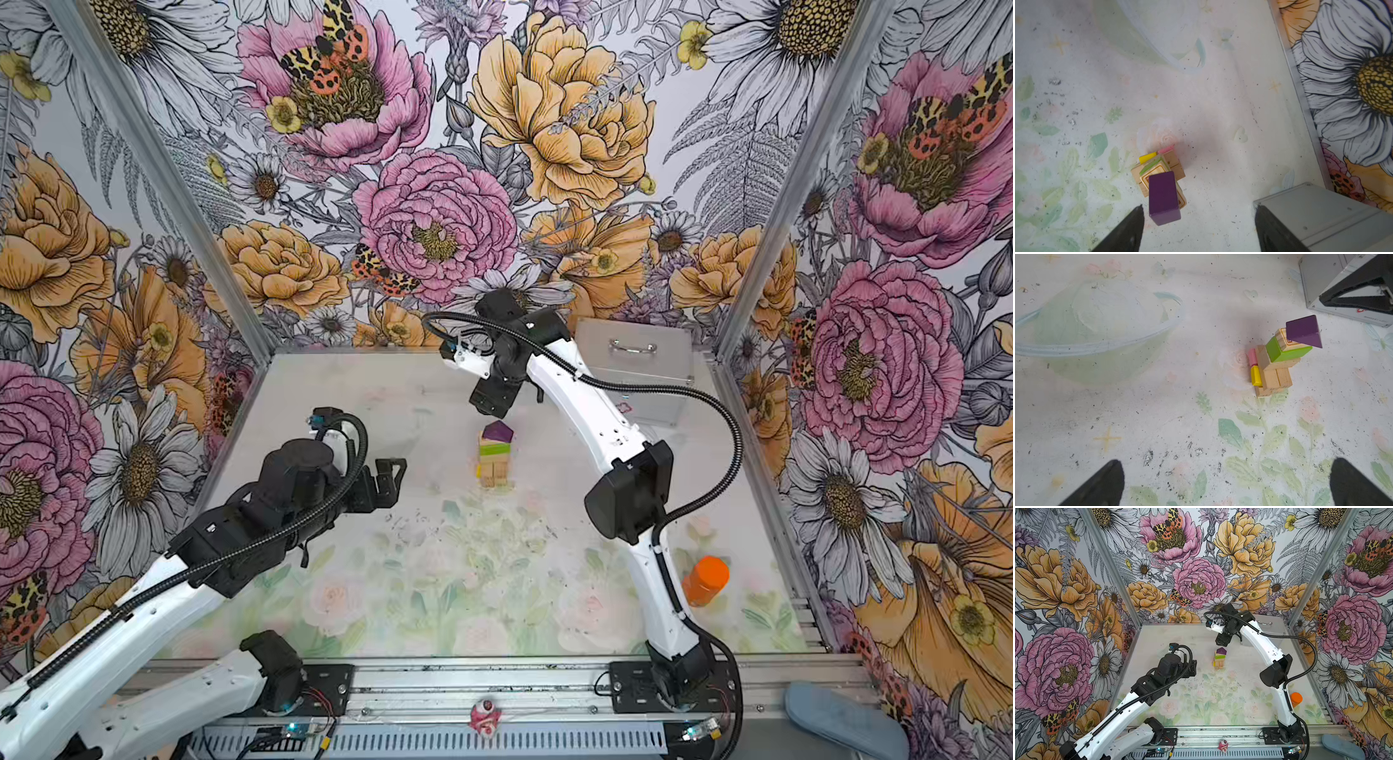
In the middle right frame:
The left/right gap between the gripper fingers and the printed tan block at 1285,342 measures 8.2 centimetres right.
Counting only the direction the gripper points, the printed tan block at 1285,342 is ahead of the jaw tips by 21.0 centimetres.
